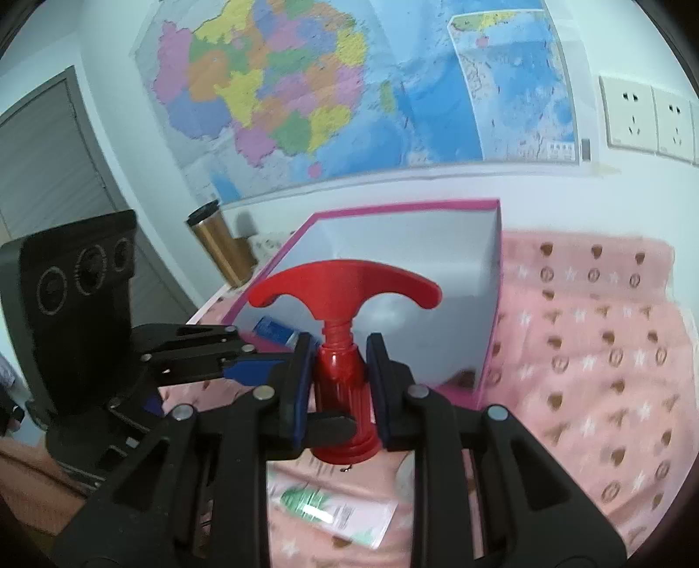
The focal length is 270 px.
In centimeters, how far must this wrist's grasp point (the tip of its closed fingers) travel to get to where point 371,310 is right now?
24.5

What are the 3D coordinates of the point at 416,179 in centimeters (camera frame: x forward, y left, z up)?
(35.5, -11.1, 13.3)

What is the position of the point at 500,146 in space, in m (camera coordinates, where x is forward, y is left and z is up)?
(0.257, -0.196, 0.155)

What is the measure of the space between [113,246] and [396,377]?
14.1cm

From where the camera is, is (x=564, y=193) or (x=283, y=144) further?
(x=283, y=144)

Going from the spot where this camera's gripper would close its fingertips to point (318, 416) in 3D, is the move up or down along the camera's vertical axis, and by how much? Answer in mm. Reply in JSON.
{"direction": "down", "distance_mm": 18}

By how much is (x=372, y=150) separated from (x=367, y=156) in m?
0.015

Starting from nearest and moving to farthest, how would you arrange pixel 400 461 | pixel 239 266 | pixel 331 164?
pixel 400 461, pixel 331 164, pixel 239 266

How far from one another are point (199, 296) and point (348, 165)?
4.640ft

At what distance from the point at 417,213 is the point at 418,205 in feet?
0.040

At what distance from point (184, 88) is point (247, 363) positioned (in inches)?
25.95

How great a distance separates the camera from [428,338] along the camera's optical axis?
0.299 m

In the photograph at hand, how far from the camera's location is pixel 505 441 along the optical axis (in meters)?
0.050

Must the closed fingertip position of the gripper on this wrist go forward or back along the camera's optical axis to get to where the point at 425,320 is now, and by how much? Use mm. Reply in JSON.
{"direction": "forward", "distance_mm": 190}

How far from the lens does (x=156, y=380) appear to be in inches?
4.56

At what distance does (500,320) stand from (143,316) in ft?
5.243

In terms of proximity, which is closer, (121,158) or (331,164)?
(331,164)

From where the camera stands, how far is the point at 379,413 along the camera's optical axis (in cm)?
7.6

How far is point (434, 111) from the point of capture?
274 millimetres

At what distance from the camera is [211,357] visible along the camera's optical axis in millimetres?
129

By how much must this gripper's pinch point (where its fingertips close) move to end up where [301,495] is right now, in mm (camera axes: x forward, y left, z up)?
(45, 34, -157)

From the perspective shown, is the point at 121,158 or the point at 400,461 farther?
the point at 121,158

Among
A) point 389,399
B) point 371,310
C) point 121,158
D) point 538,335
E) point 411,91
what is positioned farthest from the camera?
point 121,158

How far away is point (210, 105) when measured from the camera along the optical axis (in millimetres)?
446

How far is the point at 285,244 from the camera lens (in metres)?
0.393

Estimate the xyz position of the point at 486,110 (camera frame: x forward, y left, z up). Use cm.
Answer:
(23.7, -17.3, 19.1)

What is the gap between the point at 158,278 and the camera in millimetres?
1273
